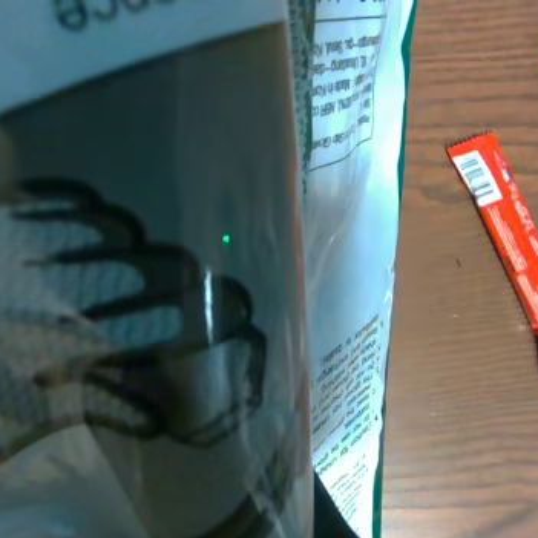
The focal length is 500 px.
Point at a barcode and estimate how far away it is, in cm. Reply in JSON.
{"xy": [475, 175], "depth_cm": 29.5}
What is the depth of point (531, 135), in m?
0.304
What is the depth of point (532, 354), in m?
0.293
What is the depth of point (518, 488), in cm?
28.6
